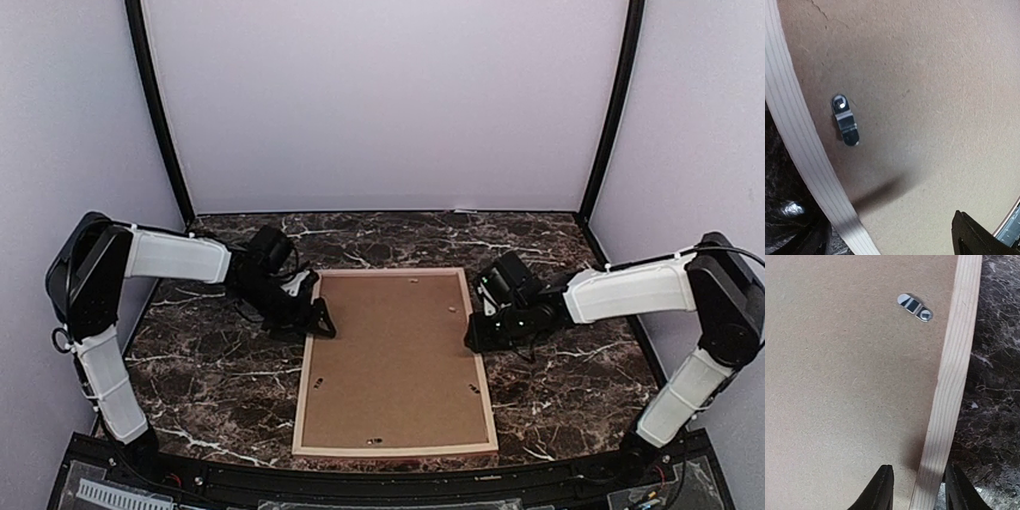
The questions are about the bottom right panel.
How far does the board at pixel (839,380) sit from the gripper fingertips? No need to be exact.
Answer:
About 3 inches
